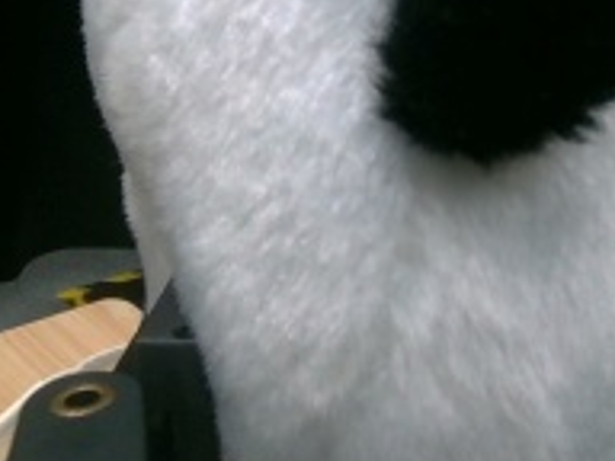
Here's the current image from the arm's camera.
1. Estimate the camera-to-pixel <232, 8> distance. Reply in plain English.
Maybe 0.064 metres.
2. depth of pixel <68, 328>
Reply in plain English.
Somewhere near 0.709 metres.
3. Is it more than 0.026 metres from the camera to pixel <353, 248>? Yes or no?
yes
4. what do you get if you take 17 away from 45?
45 minus 17 is 28.
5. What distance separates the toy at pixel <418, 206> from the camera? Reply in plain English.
The depth is 0.061 metres.
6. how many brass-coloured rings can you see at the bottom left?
just one
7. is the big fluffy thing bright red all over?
no, it's white with a black patch.
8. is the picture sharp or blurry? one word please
blurry
